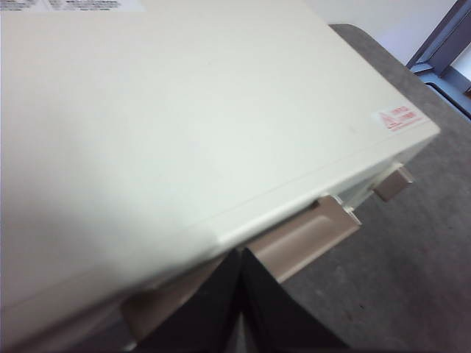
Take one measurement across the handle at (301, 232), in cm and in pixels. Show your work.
Actual size ≈ 2.3 cm
Opposite edges: (293, 220), (318, 256)
Size in the image = √((318 − 293)² + (256 − 220)²) = 44 px
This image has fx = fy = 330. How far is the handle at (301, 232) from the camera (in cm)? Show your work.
Depth = focal length × actual size / size in the image = 330 × 2.3 / 44 = 17.2 cm
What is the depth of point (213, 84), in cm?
22.0
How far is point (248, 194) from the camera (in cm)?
17.5
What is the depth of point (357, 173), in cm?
21.5
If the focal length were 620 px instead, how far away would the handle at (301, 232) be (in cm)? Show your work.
Depth = focal length × actual size / size in the image = 620 × 2.3 / 44 = 32.4 cm
